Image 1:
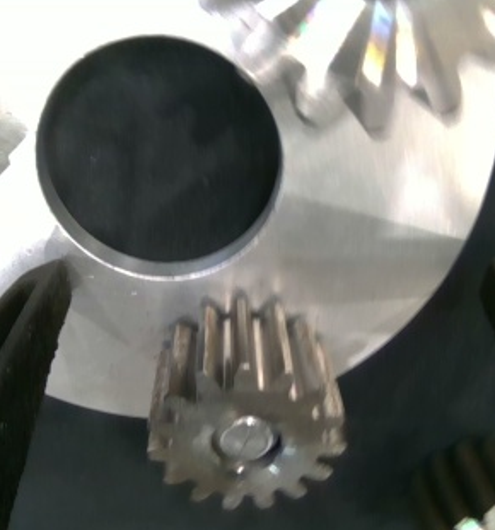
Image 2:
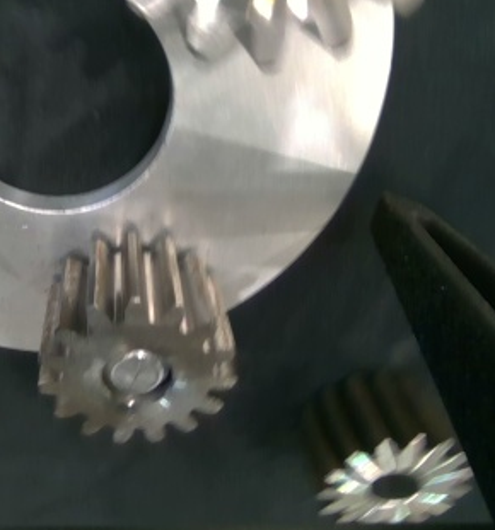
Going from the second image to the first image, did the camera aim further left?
Yes
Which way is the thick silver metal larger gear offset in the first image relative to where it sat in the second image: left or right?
Right
